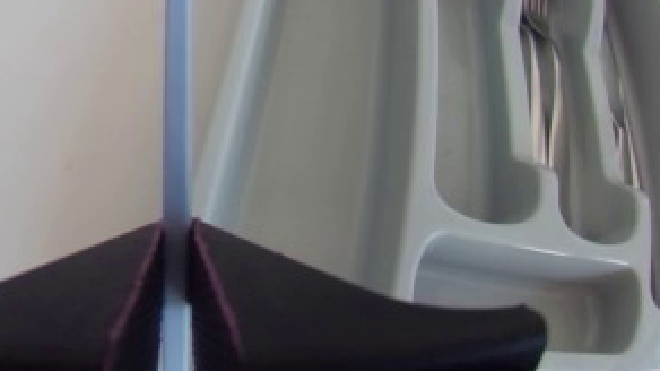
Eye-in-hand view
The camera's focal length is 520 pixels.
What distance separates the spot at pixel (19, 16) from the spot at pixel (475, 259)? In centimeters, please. 27.6
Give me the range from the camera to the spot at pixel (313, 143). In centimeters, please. 25.5
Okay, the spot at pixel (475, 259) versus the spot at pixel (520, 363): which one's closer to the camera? spot at pixel (520, 363)
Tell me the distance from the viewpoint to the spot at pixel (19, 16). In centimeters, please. 24.7
